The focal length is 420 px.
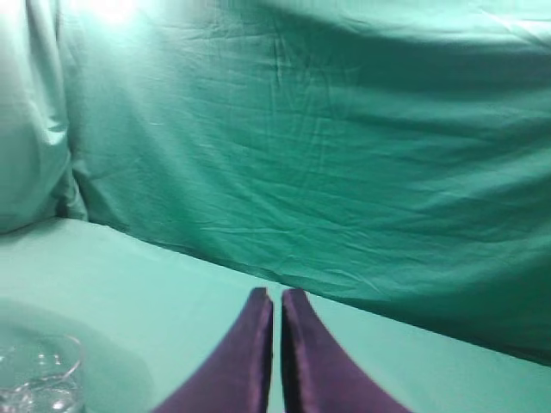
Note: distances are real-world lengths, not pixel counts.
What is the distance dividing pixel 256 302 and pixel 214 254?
61.7 cm

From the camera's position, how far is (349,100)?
538 mm

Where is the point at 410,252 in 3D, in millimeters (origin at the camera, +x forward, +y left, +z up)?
(571, -179, -83)

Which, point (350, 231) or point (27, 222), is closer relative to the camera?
point (350, 231)

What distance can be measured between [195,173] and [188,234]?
0.11 m

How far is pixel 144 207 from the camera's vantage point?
750 millimetres

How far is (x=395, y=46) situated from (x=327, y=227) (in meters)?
0.26

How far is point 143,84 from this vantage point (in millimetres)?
664

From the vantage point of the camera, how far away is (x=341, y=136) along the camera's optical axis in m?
0.56

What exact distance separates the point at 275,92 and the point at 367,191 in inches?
7.24

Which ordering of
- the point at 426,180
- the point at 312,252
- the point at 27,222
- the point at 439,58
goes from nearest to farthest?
1. the point at 439,58
2. the point at 426,180
3. the point at 312,252
4. the point at 27,222

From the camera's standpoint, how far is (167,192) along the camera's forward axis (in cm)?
71.0

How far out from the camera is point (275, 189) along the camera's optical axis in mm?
628

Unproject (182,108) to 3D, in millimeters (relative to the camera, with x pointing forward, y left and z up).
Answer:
(649, 144, 127)

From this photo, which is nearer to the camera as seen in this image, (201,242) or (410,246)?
(410,246)

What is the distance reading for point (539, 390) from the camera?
0.52 metres

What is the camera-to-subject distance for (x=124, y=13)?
2.091ft

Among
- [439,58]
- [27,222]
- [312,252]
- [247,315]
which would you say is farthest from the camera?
[27,222]

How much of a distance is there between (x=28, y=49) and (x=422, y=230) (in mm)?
618

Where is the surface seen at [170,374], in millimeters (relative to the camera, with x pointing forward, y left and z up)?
(514, 129, -222)

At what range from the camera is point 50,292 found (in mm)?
601

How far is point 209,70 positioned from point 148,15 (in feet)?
0.41
